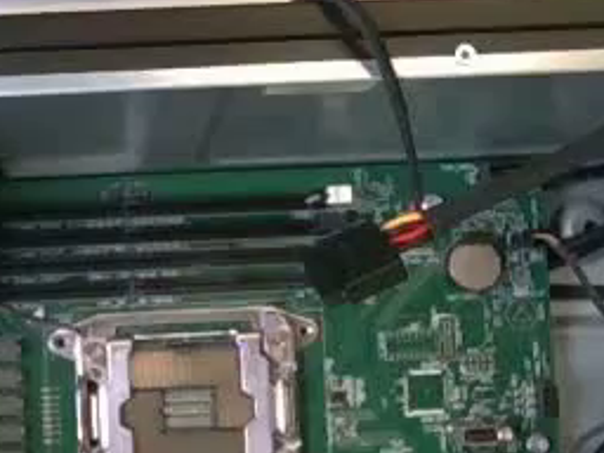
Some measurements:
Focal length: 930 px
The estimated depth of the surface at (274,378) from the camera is 14 inches.
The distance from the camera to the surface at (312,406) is 14 inches.
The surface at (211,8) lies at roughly 9 inches from the camera.
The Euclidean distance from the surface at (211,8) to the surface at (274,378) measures 7 inches.
